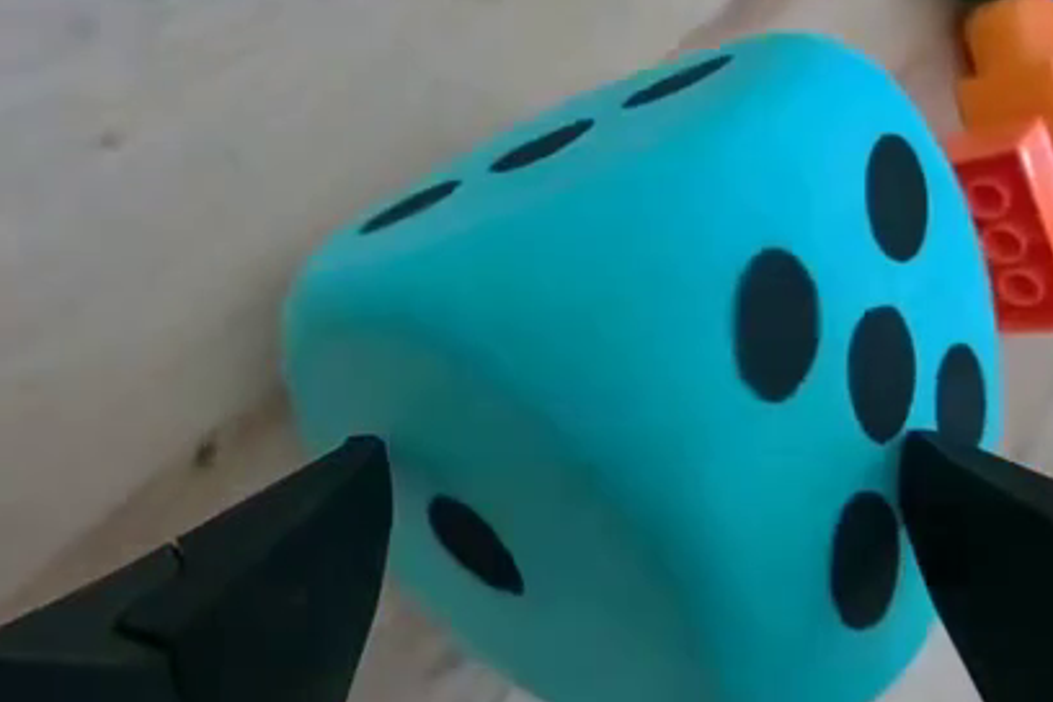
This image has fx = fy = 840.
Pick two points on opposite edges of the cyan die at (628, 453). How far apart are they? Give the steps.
Real size ≈ 10.0 cm
Edges: (403, 582), (979, 253)
Size in pixels = √((979 − 403)² + (582 − 253)²) = 663 px
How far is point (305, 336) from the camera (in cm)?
11.3
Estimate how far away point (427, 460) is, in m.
0.11
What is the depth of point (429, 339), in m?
0.09
